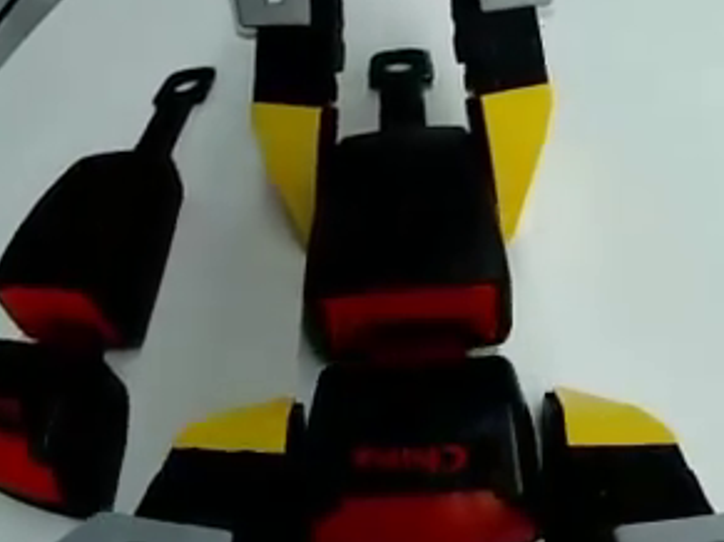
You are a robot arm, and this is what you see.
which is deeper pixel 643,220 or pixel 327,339 pixel 643,220
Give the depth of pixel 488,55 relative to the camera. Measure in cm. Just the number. 14
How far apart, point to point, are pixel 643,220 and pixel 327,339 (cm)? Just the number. 11
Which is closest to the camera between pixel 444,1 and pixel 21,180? pixel 21,180
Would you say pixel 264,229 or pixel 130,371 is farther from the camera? pixel 264,229
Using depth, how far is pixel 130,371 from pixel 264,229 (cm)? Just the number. 7
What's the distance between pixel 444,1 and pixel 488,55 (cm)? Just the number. 16
